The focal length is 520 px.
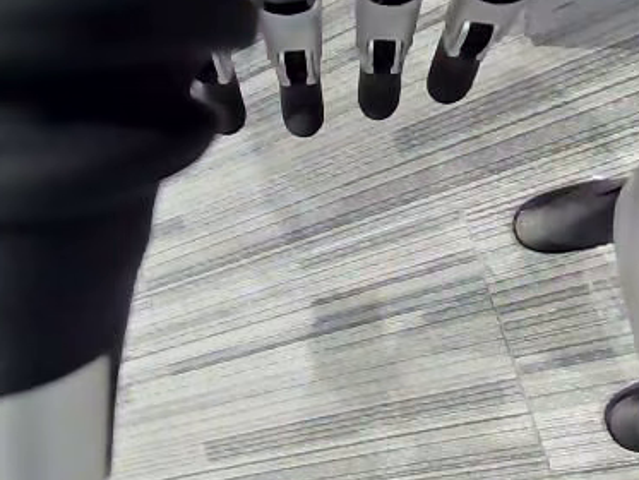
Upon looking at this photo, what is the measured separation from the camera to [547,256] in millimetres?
581

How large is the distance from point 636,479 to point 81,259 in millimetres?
674

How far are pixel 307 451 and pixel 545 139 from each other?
493 millimetres

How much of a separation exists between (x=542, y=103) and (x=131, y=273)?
1.973 feet

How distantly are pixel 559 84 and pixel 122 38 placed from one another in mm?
614

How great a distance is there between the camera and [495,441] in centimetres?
61.2

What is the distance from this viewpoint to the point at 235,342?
73.8cm

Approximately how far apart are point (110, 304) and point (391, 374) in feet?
2.06

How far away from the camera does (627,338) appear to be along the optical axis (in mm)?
557

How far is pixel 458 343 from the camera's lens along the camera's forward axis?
623 mm

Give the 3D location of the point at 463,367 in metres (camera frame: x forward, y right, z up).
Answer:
(0.621, 0.171, -0.151)

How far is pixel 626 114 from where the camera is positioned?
21.45 inches

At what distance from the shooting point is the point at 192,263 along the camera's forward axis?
2.506 ft

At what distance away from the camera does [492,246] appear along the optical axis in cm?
60.2

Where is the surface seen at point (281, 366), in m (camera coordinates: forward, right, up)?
(0.711, -0.051, -0.170)

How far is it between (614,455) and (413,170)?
1.253 feet

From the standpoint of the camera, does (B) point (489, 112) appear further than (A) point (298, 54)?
Yes

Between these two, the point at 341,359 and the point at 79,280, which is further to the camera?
the point at 341,359

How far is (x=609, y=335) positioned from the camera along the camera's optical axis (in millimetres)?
563

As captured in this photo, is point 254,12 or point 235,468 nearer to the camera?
point 254,12

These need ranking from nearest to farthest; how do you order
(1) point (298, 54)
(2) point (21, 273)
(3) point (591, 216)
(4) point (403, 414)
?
(2) point (21, 273) → (1) point (298, 54) → (3) point (591, 216) → (4) point (403, 414)

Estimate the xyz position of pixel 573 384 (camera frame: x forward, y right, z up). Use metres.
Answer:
(0.578, 0.280, -0.159)

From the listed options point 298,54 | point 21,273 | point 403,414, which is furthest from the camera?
point 403,414
